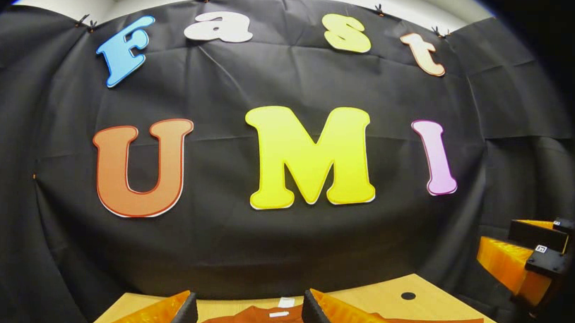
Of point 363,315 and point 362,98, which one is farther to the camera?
point 362,98

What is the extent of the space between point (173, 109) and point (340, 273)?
68.4 cm

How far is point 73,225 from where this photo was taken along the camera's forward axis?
1.394 ft

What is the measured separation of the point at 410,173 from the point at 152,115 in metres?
0.754

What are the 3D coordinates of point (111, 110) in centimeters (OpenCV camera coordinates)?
(-48.6, -19.7, 49.3)

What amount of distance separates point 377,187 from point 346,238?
0.181 metres

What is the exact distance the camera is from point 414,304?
1.394 ft

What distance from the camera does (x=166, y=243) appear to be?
1.587 feet

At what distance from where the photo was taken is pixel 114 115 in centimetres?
49.3

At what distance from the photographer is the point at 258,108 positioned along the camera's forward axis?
0.548 m

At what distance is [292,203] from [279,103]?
0.287 meters

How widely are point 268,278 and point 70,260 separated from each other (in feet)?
2.144

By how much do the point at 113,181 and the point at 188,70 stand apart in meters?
0.400

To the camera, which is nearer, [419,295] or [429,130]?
[419,295]

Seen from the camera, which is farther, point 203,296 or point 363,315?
point 203,296

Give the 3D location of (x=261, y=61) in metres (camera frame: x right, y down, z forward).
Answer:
(-0.061, -0.322, 0.572)

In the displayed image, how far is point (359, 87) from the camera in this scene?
620 mm

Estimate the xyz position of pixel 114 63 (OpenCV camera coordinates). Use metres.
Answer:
(-0.511, -0.392, 0.498)

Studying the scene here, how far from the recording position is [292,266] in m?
0.535

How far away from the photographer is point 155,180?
19.59 inches

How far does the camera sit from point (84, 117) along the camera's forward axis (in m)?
0.470
